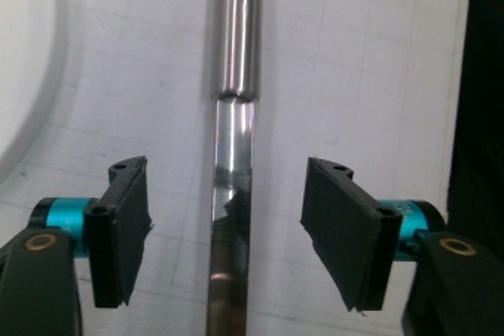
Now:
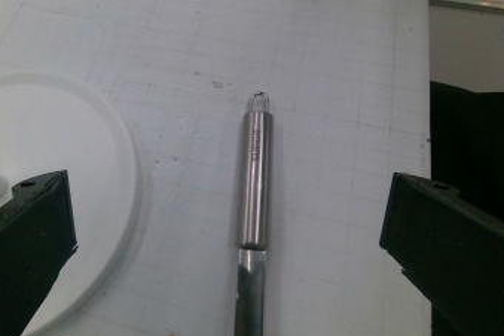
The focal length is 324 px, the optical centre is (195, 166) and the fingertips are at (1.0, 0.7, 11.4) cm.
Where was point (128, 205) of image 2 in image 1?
[46, 43]
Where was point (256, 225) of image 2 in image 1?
[240, 72]
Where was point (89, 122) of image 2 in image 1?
out of view
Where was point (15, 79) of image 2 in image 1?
out of view
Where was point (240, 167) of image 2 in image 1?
out of view
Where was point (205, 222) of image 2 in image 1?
[166, 70]
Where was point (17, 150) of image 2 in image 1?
out of view
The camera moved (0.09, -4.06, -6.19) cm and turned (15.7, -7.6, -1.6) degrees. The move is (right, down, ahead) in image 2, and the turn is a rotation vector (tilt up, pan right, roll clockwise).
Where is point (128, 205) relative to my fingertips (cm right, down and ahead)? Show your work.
Match in image 1: (46, 43)
Lens distortion: small
Without the rotation = (46, 43) rotated by (-15.7, 7.6, 1.6) degrees = (105, 138)
Disparity in y = 138 - 205 = -67 px
Pixels from centre = 138 - 166 = -28 px
Depth = (focal length × move down - pixels from centre × move ahead) / disparity = (324 × (-4.06) - (-28) × (-6.19)) / (-67) = (-1315.44 - 173.32) / (-67) = -1488.76 / (-67) = 22.2 cm
Right of the camera = (x - centre x) × depth / focal length = (128 - 195) × 22.2 / 324 = -4.6 cm
Down from the camera = (y - centre y) × depth / focal length = (205 - 166) × 22.2 / 324 = 2.7 cm
Offset = (right, down, depth) - fingertips = (-4.6, 2.7, 22.2) - (1.0, 0.7, 11.4) = (-5.6, 2.0, 10.8) cm
Between the fingers? no
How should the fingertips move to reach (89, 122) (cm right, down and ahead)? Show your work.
Match in image 1: out of view, so can't triangulate
Depth ≈ 24.8 cm
Right of the camera = (x - centre x) × depth / focal length = (89 - 195) × 24.8 / 324 = -8.1 cm
Down from the camera = (y - centre y) × depth / focal length = (122 - 166) × 24.8 / 324 = -3.4 cm
Offset = (right, down, depth) - fingertips = (-8.1, -3.4, 24.8) - (1.0, 0.7, 11.4) = (-9.1, -4.1, 13.4) cm
Between the fingers? no
